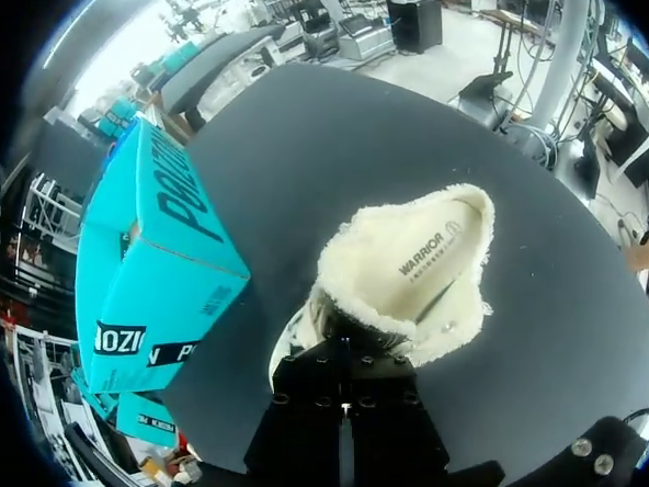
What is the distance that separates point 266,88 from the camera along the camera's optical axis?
1.413ft

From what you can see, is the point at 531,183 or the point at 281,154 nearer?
the point at 531,183

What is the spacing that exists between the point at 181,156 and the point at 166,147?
5.8cm

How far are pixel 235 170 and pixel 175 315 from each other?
244 mm

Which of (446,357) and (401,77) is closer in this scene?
(446,357)

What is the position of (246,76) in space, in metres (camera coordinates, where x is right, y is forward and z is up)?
(-0.872, 1.879, 1.765)

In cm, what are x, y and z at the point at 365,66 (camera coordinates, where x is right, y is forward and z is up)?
(28.9, 146.0, 145.1)

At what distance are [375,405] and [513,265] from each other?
8.28 inches

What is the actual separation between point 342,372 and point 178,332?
0.236 m

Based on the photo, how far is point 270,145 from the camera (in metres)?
0.342

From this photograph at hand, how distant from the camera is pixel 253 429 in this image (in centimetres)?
20.7

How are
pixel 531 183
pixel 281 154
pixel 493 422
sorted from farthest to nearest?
1. pixel 281 154
2. pixel 531 183
3. pixel 493 422

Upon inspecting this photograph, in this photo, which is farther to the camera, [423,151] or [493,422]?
[423,151]

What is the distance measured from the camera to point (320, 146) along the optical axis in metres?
0.305

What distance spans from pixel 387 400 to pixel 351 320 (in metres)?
0.050

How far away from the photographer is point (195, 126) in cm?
90.6

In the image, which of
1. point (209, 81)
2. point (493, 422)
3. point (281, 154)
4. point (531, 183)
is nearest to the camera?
point (493, 422)

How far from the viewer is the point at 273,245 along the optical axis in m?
0.275

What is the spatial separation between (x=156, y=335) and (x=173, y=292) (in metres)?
0.071

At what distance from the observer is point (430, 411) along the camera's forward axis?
161 millimetres

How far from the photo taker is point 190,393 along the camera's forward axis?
0.250m

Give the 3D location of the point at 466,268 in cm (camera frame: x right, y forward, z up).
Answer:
(10.6, 15.1, -1.8)

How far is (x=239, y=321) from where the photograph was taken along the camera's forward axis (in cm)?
25.7
